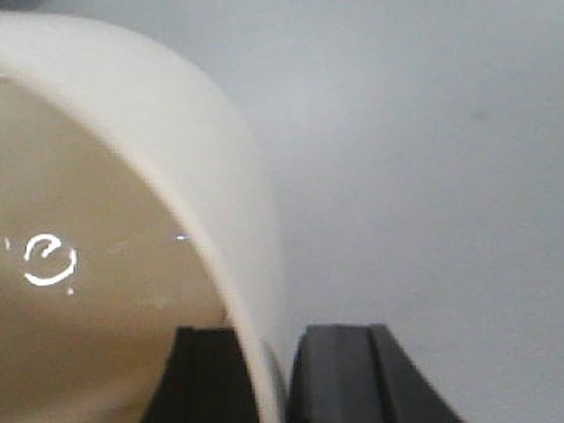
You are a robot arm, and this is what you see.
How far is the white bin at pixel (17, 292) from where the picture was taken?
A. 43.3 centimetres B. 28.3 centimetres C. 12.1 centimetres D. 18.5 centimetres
D

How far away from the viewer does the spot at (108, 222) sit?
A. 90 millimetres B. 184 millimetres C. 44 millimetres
B

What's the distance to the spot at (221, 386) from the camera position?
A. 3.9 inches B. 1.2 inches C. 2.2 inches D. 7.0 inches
A

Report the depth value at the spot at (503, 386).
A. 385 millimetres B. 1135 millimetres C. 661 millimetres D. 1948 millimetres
B

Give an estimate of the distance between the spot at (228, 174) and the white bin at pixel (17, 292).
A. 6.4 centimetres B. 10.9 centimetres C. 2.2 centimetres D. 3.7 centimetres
A

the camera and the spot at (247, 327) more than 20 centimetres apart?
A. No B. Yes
A

